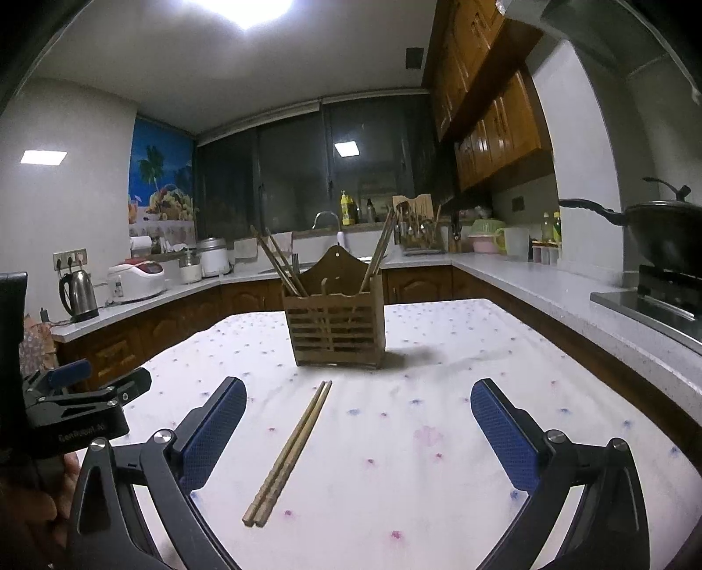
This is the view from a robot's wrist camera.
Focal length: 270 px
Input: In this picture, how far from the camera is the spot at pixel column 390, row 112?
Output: That's 74.1 in.
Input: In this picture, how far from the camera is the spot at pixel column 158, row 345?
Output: That's 40.8 in.
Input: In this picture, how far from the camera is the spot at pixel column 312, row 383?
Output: That's 14.4 in.
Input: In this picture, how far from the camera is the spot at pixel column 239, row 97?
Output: That's 63.2 in.
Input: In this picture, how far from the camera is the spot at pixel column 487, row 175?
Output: That's 50.9 in.
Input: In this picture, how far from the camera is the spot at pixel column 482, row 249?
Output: That's 64.3 in.
